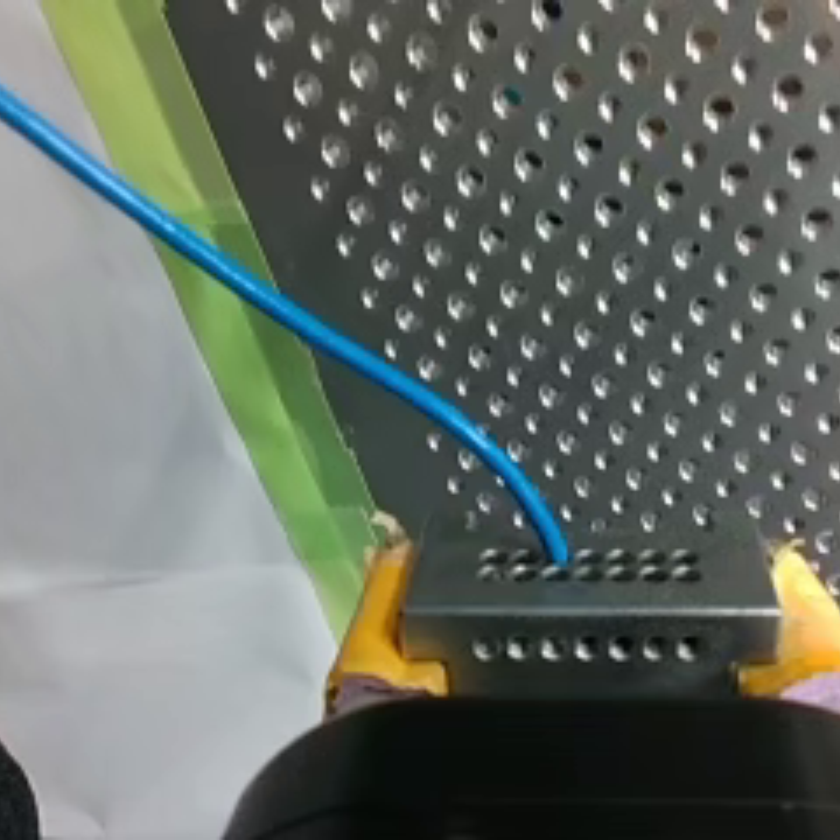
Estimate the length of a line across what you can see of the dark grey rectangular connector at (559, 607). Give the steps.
True size: about 4.0 cm
Edge pixels: (404, 606), (778, 610)
Size in pixels = sqrt((778 - 404)^2 + (610 - 606)^2) = 374 px
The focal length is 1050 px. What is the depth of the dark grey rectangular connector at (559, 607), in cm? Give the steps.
Depth = focal length * true size / size in pixels = 1050 * 4.0 / 374 = 11.2 cm
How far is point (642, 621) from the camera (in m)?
0.111
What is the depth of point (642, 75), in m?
0.304
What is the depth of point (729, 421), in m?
0.362
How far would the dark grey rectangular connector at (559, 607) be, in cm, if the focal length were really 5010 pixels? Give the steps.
Depth = focal length * true size / size in pixels = 5010 * 4.0 / 374 = 53.6 cm
